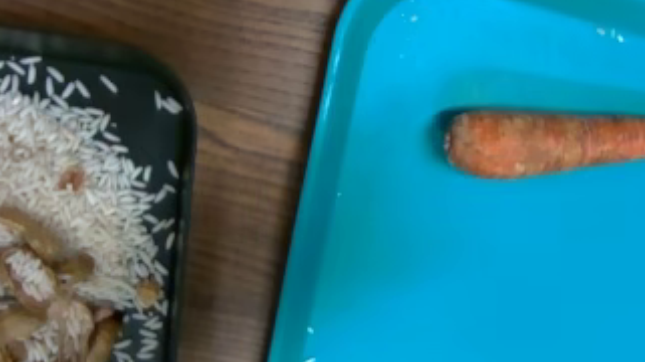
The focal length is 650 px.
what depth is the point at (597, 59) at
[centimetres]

26.2 cm.

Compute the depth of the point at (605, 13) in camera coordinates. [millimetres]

255 mm.

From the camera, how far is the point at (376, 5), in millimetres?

250 mm.

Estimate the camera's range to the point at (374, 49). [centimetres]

25.8 cm.

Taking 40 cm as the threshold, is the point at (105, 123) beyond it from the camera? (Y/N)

N.

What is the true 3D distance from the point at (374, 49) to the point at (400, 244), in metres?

0.079 m.

